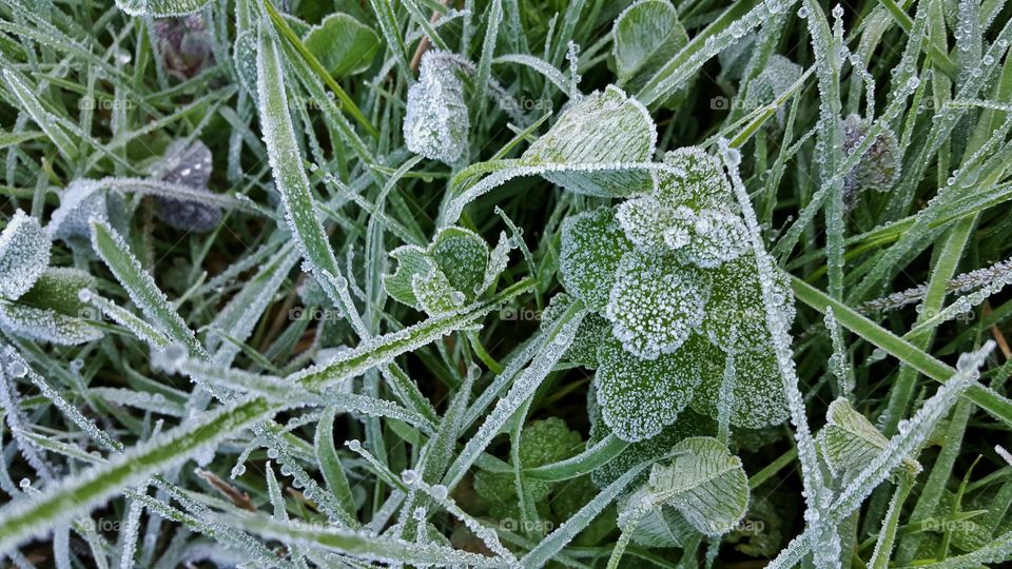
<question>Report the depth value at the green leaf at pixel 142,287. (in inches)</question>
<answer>8.2in.</answer>
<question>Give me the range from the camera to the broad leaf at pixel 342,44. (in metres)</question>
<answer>0.255m.</answer>
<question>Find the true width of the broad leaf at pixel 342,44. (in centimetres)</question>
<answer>1.3cm.</answer>
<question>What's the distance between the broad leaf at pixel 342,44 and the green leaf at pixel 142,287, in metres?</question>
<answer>0.073m.</answer>
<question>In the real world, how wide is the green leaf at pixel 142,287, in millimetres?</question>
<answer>5mm.</answer>
